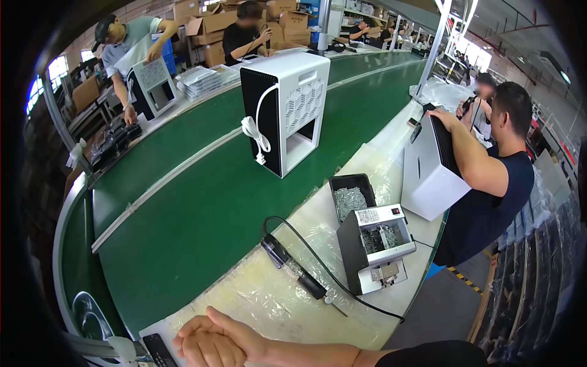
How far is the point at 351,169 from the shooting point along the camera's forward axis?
63.0cm

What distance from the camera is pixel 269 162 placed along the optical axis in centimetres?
55.7

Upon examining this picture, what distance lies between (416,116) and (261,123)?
987 mm

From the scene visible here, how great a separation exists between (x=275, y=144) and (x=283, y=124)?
0.208 ft

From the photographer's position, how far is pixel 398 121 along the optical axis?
90.4 cm

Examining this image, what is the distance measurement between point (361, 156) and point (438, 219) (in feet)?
1.228

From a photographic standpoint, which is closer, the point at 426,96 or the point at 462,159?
the point at 462,159

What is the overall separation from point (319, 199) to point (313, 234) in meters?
0.107

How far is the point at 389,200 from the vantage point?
55.5 centimetres

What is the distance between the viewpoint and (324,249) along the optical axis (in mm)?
465

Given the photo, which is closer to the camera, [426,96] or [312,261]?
[312,261]

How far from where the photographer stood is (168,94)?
815 mm

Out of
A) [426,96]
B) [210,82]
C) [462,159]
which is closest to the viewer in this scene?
[462,159]

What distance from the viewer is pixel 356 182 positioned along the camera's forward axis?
1.889ft

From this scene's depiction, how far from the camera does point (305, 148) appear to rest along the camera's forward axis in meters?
0.674

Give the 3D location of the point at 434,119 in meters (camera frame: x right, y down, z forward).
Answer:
(0.454, -0.214, 0.531)

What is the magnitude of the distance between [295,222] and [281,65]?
1.349 ft

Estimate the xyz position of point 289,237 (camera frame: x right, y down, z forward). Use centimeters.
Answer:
(-4.6, 14.9, 47.3)

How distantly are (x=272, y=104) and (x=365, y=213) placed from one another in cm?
30.7

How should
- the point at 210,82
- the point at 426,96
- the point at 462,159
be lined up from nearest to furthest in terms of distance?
the point at 462,159
the point at 210,82
the point at 426,96

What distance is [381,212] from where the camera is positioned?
1.242 ft

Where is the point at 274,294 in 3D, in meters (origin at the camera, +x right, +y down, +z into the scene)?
(-0.075, 0.269, 0.382)
